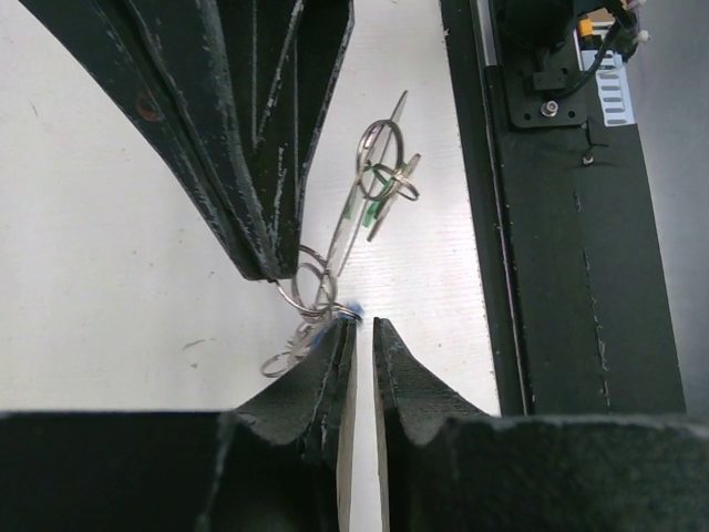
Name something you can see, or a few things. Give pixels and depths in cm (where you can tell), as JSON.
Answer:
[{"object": "green key", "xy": [368, 218]}, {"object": "blue key", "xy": [353, 308]}, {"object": "black base strip", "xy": [569, 222], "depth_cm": 40.2}]

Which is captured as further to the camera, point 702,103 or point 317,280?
point 702,103

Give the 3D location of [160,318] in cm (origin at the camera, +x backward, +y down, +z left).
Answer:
(-37.7, 4.1, 15.1)

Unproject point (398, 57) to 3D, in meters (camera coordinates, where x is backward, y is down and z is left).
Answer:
(-0.416, -0.180, -0.038)

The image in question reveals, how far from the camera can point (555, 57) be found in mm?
415

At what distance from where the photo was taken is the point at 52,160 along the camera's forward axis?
392mm

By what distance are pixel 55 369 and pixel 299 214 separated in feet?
1.06

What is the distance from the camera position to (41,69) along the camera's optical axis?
0.40 meters

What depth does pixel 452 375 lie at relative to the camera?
0.38 meters

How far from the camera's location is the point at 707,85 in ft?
1.40

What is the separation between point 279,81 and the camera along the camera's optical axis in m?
0.12

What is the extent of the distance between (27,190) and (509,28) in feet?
1.38

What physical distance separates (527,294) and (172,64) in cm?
35.1

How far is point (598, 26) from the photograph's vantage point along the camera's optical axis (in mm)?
434

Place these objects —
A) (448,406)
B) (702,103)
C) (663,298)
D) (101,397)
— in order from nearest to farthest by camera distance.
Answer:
(448,406)
(101,397)
(663,298)
(702,103)

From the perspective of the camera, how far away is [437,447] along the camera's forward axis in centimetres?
4.2

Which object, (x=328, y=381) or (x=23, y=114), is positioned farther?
(x=23, y=114)

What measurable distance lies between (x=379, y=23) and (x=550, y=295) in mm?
275
